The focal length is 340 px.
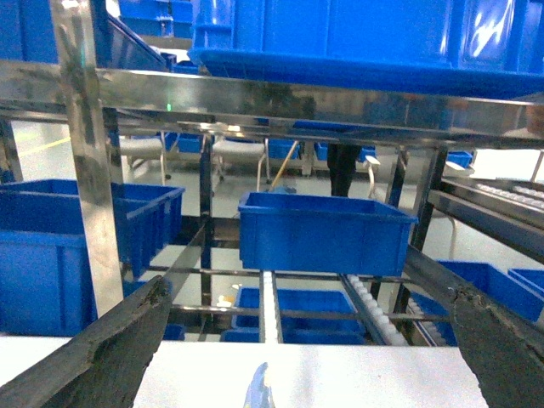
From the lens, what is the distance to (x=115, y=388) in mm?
74

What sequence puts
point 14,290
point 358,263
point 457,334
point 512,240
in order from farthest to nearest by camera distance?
point 358,263, point 512,240, point 14,290, point 457,334

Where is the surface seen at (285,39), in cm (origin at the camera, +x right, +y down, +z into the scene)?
(0.6, -17.0, 33.6)

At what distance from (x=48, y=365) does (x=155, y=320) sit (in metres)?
0.027

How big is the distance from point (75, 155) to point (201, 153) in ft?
2.293

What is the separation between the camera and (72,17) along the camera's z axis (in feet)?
1.060

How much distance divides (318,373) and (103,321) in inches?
16.54

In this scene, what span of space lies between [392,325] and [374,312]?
0.226 feet

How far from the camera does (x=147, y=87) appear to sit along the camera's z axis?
0.344 meters

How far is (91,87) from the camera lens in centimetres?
34.5

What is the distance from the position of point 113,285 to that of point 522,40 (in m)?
0.536

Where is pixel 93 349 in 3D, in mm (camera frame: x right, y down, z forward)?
(-37, 28, 69)

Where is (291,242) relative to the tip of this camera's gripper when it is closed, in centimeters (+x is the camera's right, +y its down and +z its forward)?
(2.4, 5.9, 77.6)

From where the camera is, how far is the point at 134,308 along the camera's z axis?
8.2 cm

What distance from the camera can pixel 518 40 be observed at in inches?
13.68

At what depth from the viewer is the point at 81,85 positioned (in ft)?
1.129

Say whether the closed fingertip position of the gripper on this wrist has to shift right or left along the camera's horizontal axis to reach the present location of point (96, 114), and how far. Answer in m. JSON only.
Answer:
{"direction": "left", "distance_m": 0.200}

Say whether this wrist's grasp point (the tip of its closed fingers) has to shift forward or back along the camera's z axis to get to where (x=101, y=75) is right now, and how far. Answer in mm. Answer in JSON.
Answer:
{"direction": "forward", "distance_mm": 240}

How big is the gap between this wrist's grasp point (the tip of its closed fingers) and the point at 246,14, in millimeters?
315

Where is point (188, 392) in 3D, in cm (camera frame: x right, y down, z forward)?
(-10.8, 21.5, 40.3)

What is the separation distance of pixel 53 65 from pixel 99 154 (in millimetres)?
95

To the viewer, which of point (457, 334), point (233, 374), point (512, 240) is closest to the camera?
point (457, 334)

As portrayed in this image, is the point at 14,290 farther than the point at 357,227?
No

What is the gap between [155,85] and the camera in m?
0.343

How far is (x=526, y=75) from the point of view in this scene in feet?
1.129

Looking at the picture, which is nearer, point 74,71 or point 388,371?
point 74,71
